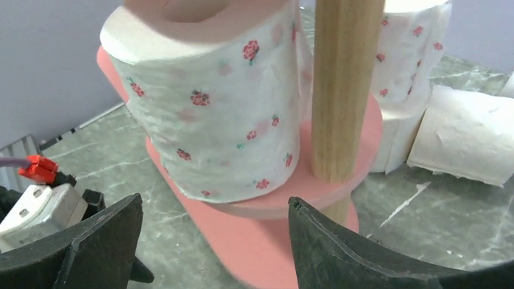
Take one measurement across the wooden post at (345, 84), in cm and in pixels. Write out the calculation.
True span ≈ 2.7 cm
Edge pixels: (313, 82), (368, 86)
Apparent span = √((368 − 313)² + (86 − 82)²) = 55 px
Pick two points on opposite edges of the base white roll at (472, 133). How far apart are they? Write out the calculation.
True span ≈ 9.8 cm
Edge pixels: (463, 177), (482, 94)
Apparent span = √((482 − 463)² + (177 − 94)²) = 85 px
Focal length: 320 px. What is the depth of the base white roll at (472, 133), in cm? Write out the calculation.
Distance = focal length × true span ÷ apparent span = 320 × 9.8 ÷ 85 = 36.9 cm
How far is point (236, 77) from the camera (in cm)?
15.1
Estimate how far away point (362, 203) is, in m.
0.420
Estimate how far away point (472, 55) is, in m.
0.549
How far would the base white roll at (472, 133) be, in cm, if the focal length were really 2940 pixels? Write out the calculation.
Distance = focal length × true span ÷ apparent span = 2940 × 9.8 ÷ 85 = 339.0 cm
